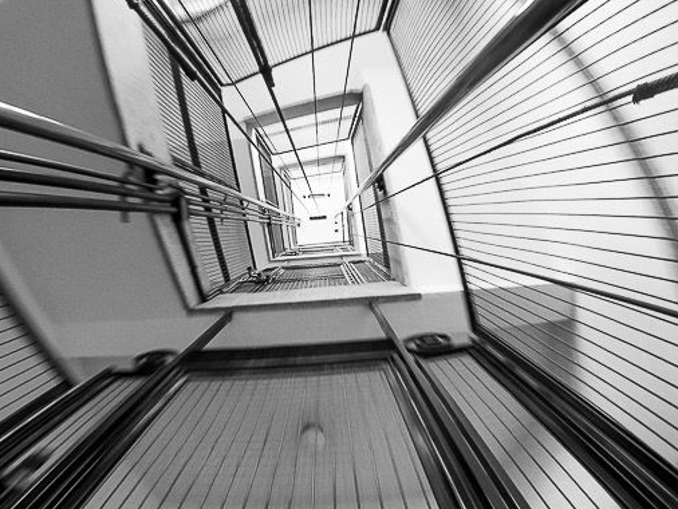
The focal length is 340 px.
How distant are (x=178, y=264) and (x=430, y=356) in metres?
1.89

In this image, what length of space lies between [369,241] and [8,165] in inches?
175

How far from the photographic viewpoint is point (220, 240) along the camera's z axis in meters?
3.56

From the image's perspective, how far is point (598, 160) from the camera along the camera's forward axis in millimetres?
2335

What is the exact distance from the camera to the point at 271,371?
5.29ft

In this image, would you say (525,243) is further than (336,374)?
Yes

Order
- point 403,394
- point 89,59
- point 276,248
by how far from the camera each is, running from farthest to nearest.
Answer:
point 276,248
point 89,59
point 403,394

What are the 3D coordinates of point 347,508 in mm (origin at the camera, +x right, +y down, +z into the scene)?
(43, 1324, 1630)

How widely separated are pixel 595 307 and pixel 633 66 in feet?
4.63

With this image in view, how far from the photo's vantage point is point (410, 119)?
385cm

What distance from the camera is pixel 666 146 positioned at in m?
1.97

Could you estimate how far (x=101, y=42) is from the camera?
7.29 feet

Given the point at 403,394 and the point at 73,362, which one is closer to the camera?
the point at 403,394

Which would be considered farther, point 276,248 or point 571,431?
point 276,248

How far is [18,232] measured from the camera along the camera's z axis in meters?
2.46

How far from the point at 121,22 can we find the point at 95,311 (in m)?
2.08

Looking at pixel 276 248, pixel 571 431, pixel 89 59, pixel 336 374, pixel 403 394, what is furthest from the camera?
pixel 276 248

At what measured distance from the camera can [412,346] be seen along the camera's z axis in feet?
6.19

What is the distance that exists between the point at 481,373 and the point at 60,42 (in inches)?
129

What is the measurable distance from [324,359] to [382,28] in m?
3.86

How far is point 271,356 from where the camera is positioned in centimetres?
170

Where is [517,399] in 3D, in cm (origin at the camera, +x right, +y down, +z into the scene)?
(66, 55, 124)

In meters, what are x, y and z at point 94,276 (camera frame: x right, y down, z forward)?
(-1.89, 0.19, 2.55)
